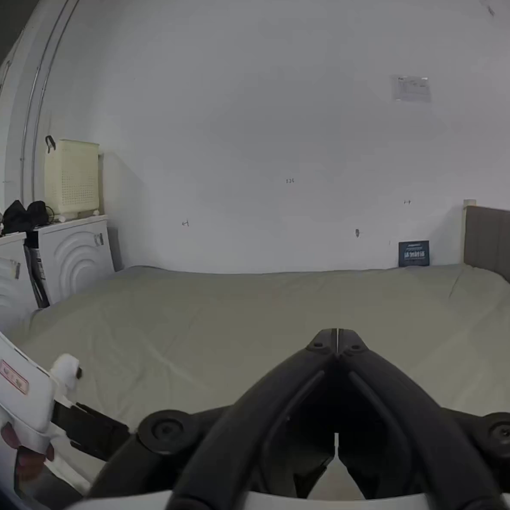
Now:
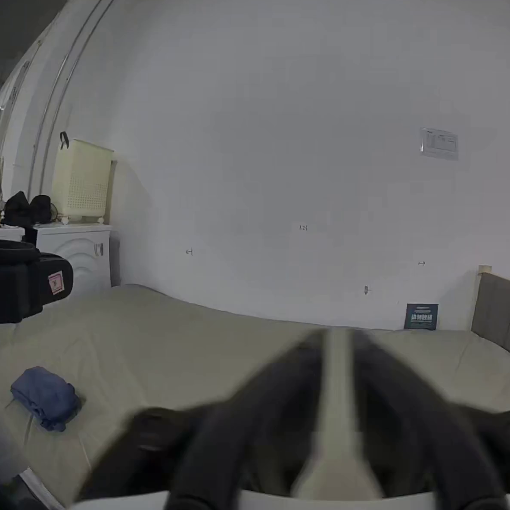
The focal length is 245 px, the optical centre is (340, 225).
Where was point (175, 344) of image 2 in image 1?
[182, 305]
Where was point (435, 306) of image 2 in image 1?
[426, 243]
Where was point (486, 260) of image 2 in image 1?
[469, 195]
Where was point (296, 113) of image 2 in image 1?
[270, 76]
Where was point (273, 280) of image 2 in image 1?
[268, 235]
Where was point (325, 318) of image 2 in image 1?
[320, 264]
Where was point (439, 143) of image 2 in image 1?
[411, 87]
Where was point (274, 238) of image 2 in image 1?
[264, 195]
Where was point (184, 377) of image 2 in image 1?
[194, 329]
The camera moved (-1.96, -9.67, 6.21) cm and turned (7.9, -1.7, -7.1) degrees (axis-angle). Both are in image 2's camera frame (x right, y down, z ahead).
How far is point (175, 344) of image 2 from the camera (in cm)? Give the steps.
In image 1: (182, 305)
Lens distortion: too large to triangulate
Depth ~ 67.7 cm
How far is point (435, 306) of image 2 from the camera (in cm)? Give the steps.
In image 1: (426, 243)
Lens distortion: too large to triangulate
Depth ~ 117.6 cm
